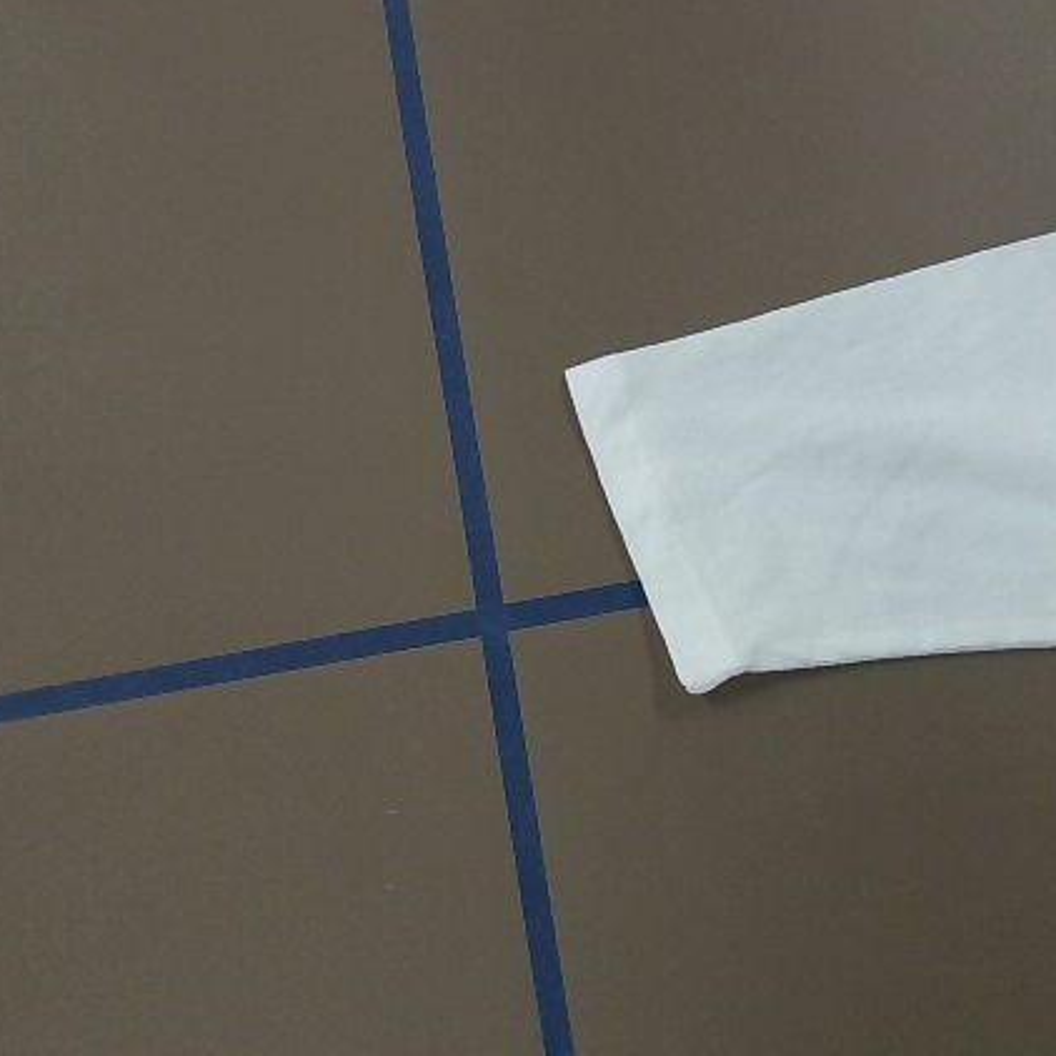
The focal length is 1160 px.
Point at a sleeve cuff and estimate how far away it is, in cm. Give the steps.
Position in the image: (651, 504)
Opposite edges: (587, 364), (716, 685)
Span in pixels = sqrt((716 - 587)**2 + (685 - 364)**2) = 346 px
Physical span ~ 12.8 cm
Distance = focal length * physical span / span in pixels = 1160 * 12.8 / 346 = 42.9 cm
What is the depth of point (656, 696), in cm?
41.8
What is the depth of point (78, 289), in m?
0.450
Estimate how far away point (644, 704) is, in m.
0.417
